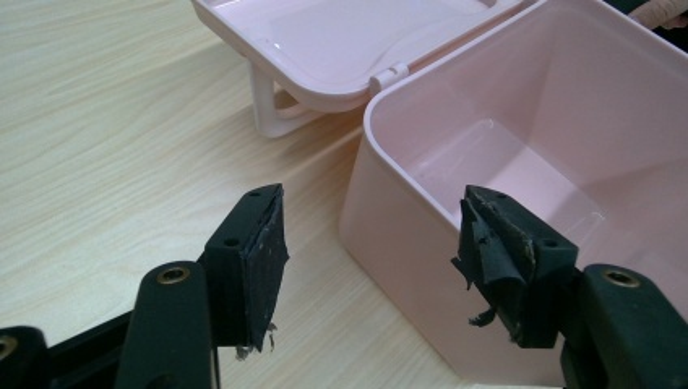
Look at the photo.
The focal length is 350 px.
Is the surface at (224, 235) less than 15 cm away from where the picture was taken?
yes
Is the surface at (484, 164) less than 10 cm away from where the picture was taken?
no
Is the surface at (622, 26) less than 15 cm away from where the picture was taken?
no
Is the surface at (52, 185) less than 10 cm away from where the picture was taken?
no
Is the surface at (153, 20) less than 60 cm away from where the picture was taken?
yes
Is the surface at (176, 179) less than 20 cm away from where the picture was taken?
no
